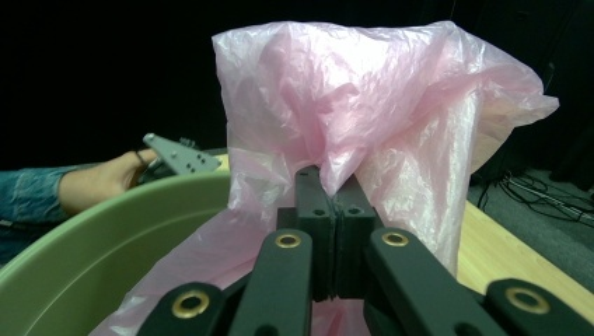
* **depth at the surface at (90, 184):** 33.3 cm
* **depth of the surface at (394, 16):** 112.1 cm
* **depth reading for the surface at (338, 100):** 9.7 cm
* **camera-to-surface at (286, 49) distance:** 10.3 cm
